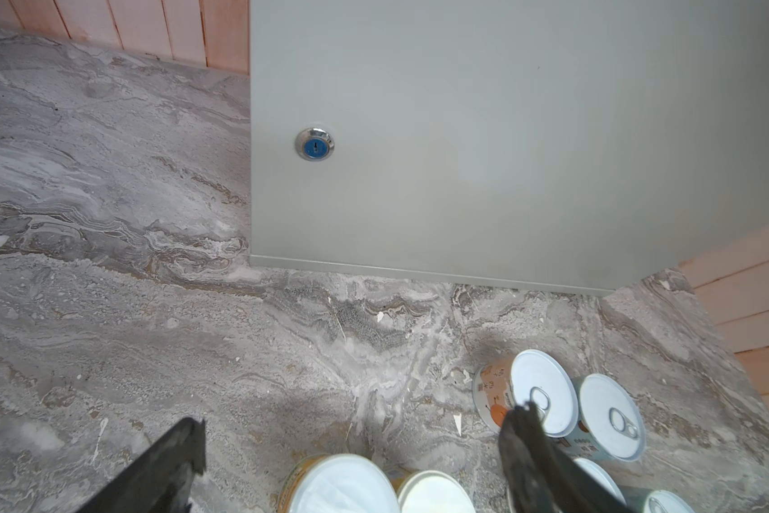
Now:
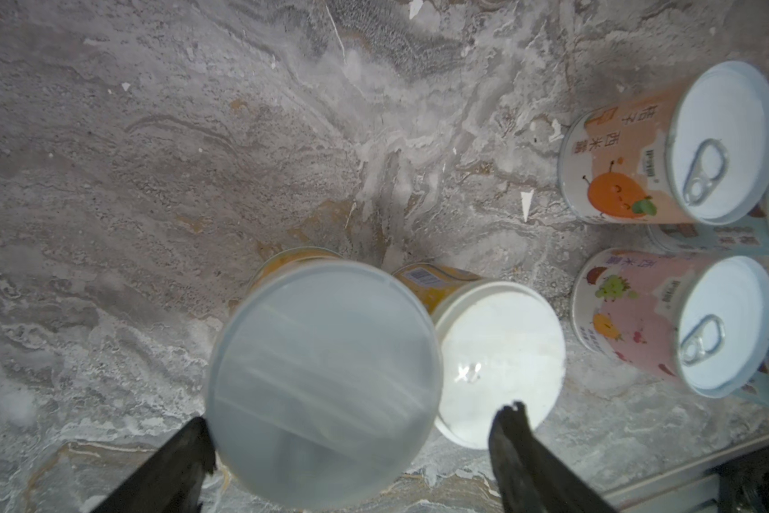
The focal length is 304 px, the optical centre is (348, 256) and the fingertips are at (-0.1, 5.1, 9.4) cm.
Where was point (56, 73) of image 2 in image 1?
[206, 353]
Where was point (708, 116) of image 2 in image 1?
[528, 375]
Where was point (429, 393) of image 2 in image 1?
out of view
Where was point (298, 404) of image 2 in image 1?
out of view
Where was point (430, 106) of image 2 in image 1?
[391, 364]
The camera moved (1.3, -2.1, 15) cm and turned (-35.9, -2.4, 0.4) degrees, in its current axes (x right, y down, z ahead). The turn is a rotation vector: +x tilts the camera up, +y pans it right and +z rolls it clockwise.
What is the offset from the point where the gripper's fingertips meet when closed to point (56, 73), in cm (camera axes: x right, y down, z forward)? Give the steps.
Same point in image 1: (206, 353)
Lens distortion: small
With the camera's turn undone = (206, 353) rotated by (35.9, 2.4, -0.4) degrees = (221, 157)
Parallax in x = 221 - 56 = 165 px
Pixels from centre = 221 - 348 = -127 px
Depth = (focal length * move right - pixels from centre * move ahead) / parallax = (304 * 1.3 - (-127) * 15) / 165 = (395.2 - (-1905)) / 165 = 2300.2 / 165 = 13.9 cm
Right of the camera ~ -13.4 cm
Down from the camera ~ -7.9 cm
From the fingertips = (right, down, depth) - fingertips = (-13.4, -7.9, 13.9) - (-0.1, 5.1, 9.4) = (-13.3, -13.0, 4.5) cm
If I closed now, would that point be between the fingertips? no
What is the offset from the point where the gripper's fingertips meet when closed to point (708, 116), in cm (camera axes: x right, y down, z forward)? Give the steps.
Same point in image 1: (528, 375)
Lens distortion: small
With the camera's turn undone = (528, 375) rotated by (35.9, 2.4, -0.4) degrees = (539, 176)
Parallax in x = 539 - 708 = -169 px
Pixels from centre = 539 - 348 = 191 px
Depth = (focal length * move right - pixels from centre * move ahead) / parallax = (304 * 1.3 - 191 * 15) / (-169) = (395.2 - 2865) / (-169) = -2469.8 / (-169) = 14.6 cm
Right of the camera ~ 17.3 cm
Down from the camera ~ -6.3 cm
From the fingertips = (right, down, depth) - fingertips = (17.3, -6.3, 14.6) - (-0.1, 5.1, 9.4) = (17.4, -11.4, 5.2) cm
If I closed now, would that point be between the fingertips? no
